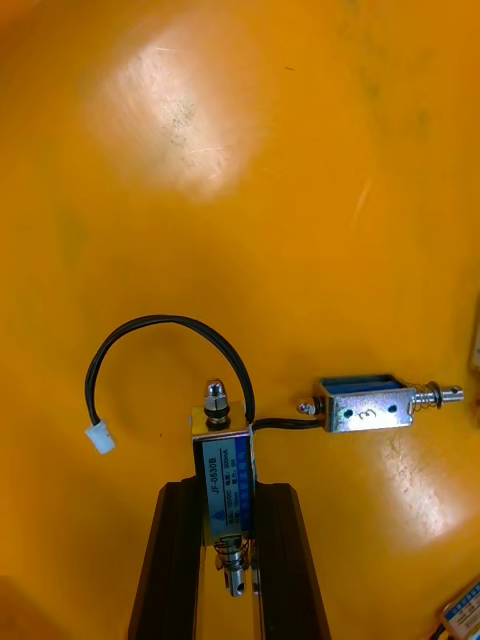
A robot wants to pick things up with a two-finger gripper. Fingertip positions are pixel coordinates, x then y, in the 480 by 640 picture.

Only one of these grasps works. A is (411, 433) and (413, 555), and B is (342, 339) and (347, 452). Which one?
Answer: B

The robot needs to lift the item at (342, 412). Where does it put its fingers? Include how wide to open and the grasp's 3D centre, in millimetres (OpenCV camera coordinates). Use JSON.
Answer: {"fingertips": [[367, 343], [372, 440]], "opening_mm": 38, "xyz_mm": [49, 29, 138]}

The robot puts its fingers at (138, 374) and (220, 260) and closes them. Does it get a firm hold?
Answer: No

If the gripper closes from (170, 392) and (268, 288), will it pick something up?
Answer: Yes

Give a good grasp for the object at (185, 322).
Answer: [[191, 373], [238, 304]]

